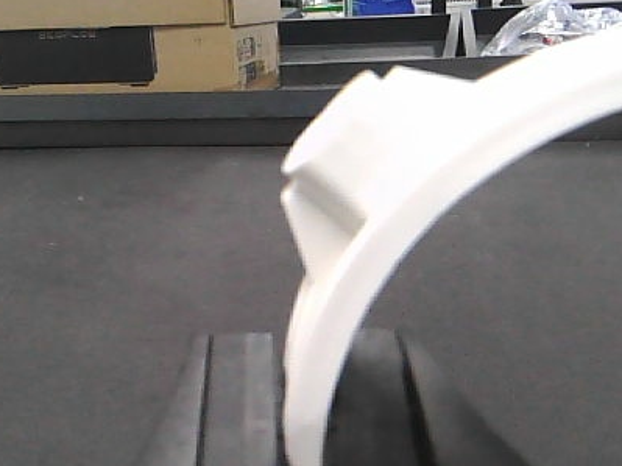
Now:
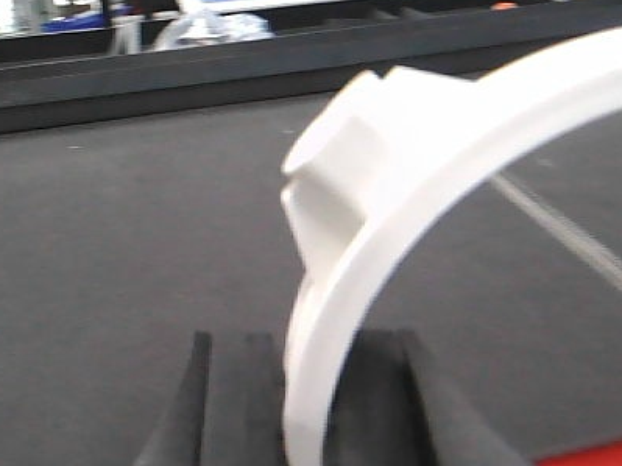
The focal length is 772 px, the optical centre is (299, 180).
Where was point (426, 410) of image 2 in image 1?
on the gripper
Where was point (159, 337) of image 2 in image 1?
[163, 334]
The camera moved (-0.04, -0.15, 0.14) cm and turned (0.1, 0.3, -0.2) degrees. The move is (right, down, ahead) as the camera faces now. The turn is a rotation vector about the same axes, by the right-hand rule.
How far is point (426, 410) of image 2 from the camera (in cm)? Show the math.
Same point in image 1: it moves with the camera, so can't triangulate
Depth by eye ≈ 9.3 cm
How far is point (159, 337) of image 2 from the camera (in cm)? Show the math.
Same point in image 1: (163, 334)
Lens distortion: small
Corrected for the turn = (163, 334) rotated by (-0.1, -0.3, 0.2) degrees = (158, 335)
Parallax in y = 335 - 337 = -2 px, too small to triangulate
Depth by eye ≈ 64.2 cm
